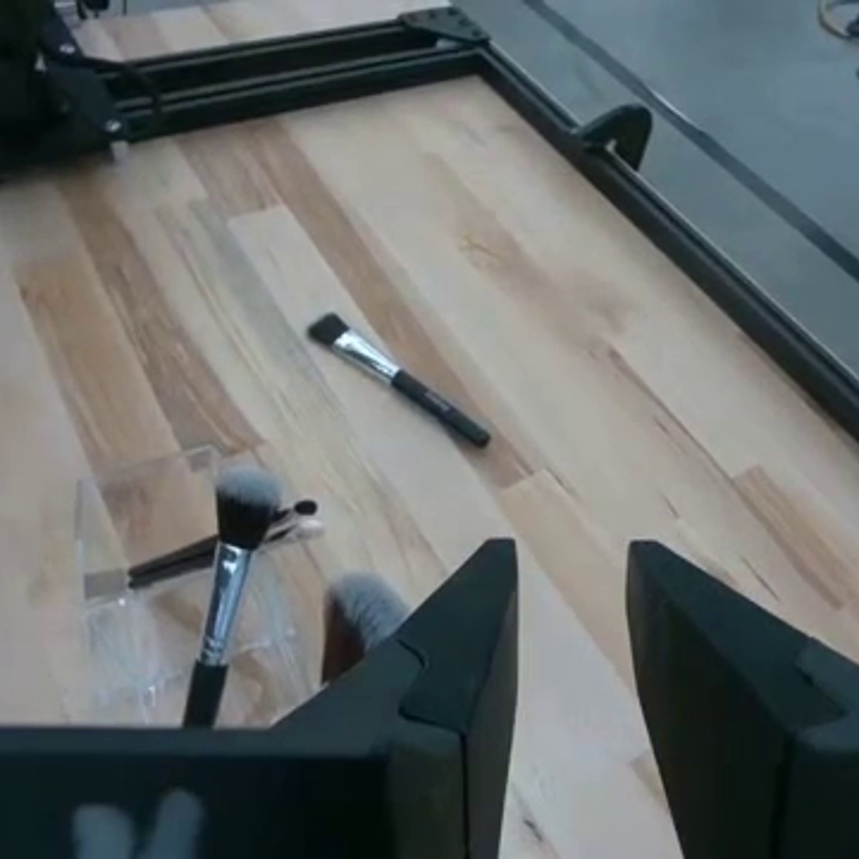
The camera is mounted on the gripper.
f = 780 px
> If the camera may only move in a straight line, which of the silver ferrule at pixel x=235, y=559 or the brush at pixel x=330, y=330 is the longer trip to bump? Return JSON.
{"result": "the brush"}
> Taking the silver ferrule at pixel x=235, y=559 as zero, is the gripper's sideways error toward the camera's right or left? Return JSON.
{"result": "right"}
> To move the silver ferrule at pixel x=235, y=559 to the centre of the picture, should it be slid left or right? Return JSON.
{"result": "right"}
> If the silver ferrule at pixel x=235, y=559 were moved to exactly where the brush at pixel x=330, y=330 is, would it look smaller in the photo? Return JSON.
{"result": "yes"}
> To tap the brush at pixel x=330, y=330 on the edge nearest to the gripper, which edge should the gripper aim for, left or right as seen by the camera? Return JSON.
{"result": "right"}
